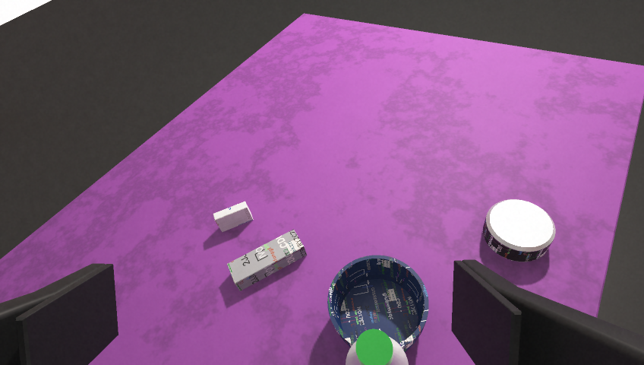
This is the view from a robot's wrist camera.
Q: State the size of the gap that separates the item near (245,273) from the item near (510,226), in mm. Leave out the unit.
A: 256
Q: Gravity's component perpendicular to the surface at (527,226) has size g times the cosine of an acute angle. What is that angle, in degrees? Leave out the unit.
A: 0
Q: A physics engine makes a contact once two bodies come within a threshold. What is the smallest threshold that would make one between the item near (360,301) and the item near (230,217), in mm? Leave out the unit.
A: 198
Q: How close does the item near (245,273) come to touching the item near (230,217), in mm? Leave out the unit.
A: 72
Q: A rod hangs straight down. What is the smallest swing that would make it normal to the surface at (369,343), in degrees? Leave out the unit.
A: 0
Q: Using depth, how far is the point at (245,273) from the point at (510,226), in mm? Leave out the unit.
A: 368
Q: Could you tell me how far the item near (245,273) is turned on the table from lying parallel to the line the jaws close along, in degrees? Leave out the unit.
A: 27
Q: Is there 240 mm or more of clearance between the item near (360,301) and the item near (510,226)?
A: no
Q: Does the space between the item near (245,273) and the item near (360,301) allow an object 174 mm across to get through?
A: no
